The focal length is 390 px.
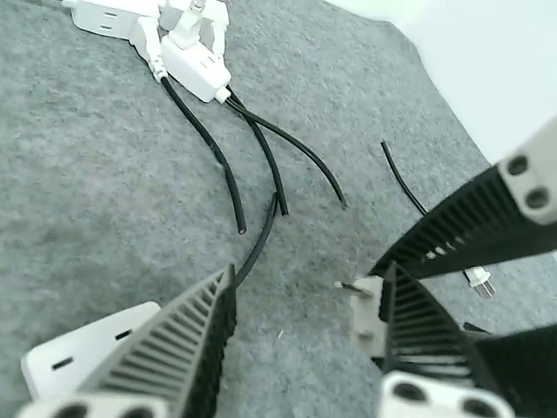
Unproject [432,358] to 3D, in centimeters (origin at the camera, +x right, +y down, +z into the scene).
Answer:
(3.5, 3.3, 8.6)

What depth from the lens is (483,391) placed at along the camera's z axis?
0.074 metres

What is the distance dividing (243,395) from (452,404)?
0.140 meters

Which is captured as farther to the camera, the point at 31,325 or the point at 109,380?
the point at 31,325

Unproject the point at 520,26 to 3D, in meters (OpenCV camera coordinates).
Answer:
(0.356, -0.256, 0.564)

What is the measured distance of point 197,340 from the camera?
0.296 feet

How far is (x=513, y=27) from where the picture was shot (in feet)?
1.864

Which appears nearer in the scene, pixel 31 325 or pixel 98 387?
pixel 98 387

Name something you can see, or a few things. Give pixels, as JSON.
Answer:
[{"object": "white outlet socket", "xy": [64, 361]}]

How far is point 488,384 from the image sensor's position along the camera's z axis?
7.5 centimetres

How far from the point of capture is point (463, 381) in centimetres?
7.9

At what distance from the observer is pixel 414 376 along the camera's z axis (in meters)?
0.079

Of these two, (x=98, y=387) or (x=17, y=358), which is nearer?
(x=98, y=387)

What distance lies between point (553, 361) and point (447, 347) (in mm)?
36

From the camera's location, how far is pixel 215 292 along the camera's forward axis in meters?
0.109

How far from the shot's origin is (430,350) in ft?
0.288

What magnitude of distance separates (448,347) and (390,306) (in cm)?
1.9

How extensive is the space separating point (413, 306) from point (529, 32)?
24.68 inches
